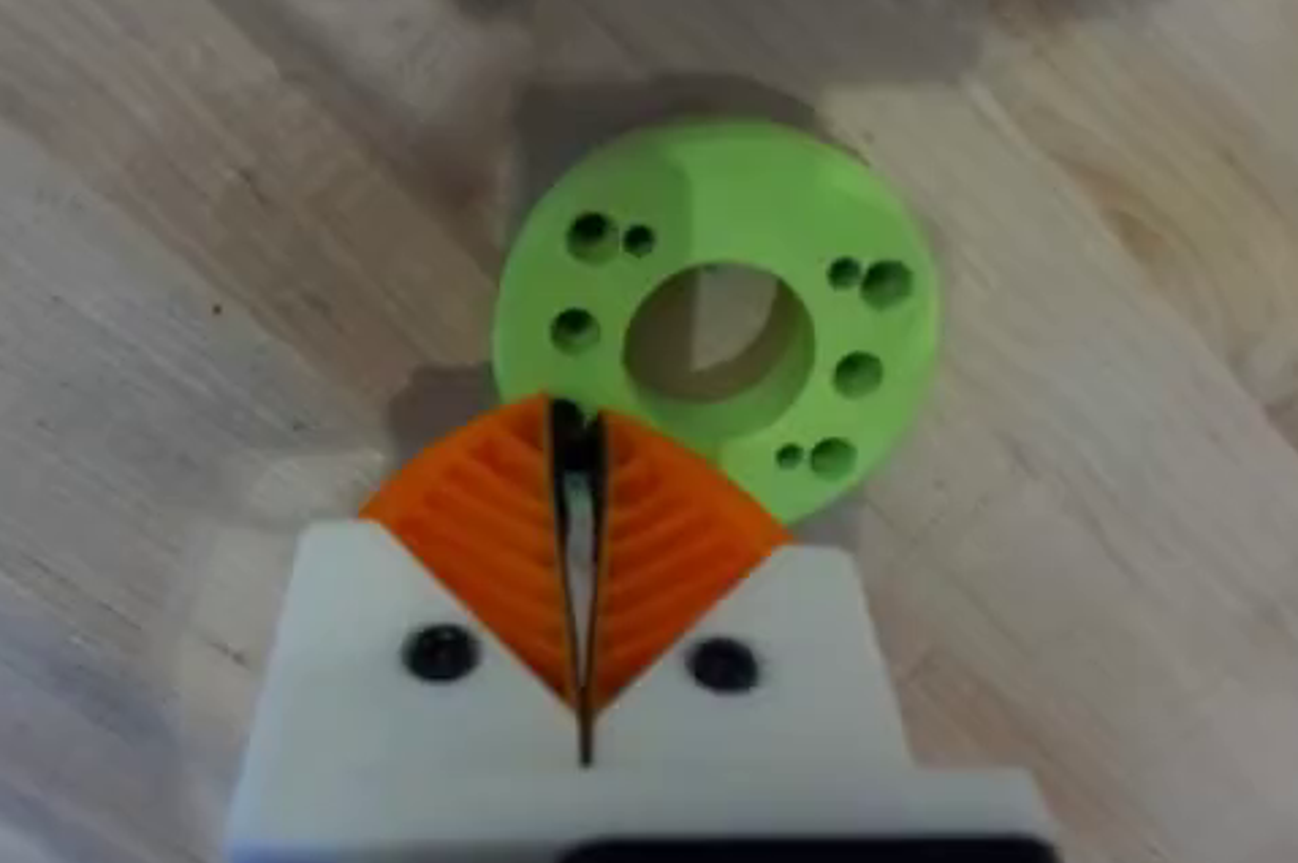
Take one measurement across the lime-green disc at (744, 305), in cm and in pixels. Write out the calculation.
Actual size: about 8.8 cm
Edges: (531, 212), (927, 385)
Apparent size = sqrt((927 - 531)^2 + (385 - 212)^2) = 432 px
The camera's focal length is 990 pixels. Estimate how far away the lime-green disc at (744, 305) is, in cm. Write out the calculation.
Depth = focal length * actual size / apparent size = 990 * 8.8 / 432 = 20.2 cm
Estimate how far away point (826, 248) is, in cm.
19.1
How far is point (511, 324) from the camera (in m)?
0.195
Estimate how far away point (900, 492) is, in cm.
23.4
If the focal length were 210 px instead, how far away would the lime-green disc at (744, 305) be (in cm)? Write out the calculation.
Depth = focal length * actual size / apparent size = 210 * 8.8 / 432 = 4.3 cm
